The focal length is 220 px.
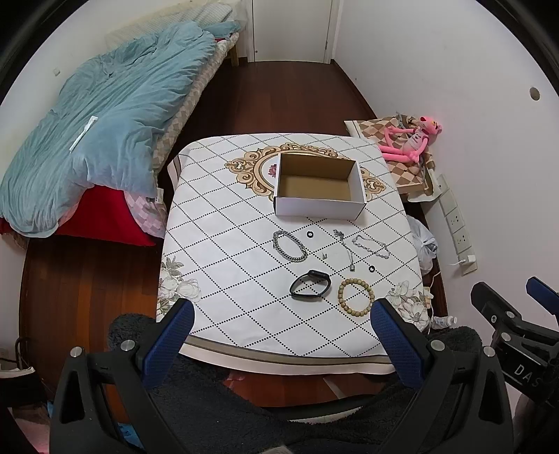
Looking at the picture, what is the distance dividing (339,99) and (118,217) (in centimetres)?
173.5

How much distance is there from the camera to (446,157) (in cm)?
68.3

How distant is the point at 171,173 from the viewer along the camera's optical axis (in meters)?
0.585

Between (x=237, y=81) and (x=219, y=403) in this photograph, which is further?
(x=237, y=81)

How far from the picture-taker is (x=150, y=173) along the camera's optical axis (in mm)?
472

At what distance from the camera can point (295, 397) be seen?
0.657 metres

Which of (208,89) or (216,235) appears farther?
(208,89)

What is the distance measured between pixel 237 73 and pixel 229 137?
175.6cm

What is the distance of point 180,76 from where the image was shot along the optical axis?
61.2 centimetres

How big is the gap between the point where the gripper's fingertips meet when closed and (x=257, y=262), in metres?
0.292

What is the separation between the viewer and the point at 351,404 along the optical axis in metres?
0.332

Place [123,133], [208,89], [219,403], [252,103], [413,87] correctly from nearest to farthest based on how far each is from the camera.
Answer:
[219,403], [123,133], [413,87], [252,103], [208,89]

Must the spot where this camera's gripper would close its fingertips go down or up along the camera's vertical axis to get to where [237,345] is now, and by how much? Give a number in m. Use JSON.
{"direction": "down", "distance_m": 0.162}

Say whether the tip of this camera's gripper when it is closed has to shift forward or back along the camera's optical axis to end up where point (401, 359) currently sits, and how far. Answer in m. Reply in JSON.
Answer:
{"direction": "back", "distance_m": 0.058}

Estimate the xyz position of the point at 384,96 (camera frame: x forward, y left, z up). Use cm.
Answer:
(107.5, -68.4, 93.7)

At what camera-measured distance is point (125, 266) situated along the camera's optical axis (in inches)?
33.33

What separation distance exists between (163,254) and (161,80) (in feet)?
2.245

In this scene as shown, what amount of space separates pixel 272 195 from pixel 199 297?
27.2cm

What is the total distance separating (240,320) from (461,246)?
2.843ft

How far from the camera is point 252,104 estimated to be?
1.369 m

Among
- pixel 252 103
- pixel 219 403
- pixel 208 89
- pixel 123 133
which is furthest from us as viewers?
pixel 208 89

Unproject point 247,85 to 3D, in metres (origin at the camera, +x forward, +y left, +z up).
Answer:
(1.523, 0.292, 1.339)

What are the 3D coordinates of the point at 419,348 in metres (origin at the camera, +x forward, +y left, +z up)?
(0.065, -0.055, -0.045)

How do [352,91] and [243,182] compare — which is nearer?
[243,182]

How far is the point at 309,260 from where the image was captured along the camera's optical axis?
0.423m

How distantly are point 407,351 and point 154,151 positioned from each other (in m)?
0.727

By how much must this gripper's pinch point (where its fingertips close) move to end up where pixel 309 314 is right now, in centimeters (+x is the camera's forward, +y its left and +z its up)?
(24.8, -5.2, -10.8)
